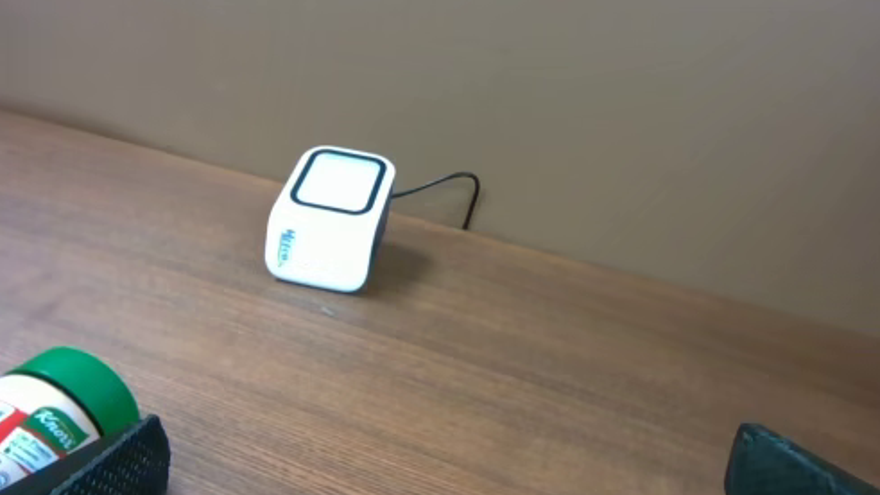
Question: Comparing the green lid with the white barcode scanner, which one lies closer to the fingertips of the gripper?
Answer: the green lid

Question: Toward which side of the frame must the jar be moved to get to the white barcode scanner? Say left or right.
Answer: right

Question: If the robot picked up the jar and carried it over to the white barcode scanner, would it move up or down in the image?
Answer: up

Question: Would you say the white barcode scanner is closer to the viewer than the jar, or farther from the viewer?
Answer: farther

